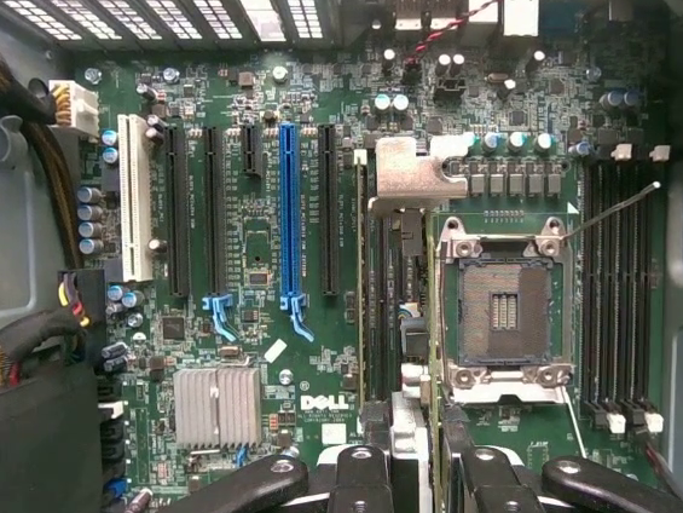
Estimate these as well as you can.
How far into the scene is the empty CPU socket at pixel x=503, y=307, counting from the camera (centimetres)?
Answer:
26.2 centimetres or so.
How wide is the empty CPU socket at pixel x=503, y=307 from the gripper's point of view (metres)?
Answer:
Best guess: 0.049 metres.
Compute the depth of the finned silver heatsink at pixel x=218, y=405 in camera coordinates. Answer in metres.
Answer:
Looks like 0.258 metres.
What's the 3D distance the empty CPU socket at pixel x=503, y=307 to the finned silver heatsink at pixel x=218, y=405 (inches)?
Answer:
Roughly 6.5 inches.
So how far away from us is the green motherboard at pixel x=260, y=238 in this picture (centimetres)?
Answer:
The depth is 26.0 centimetres.
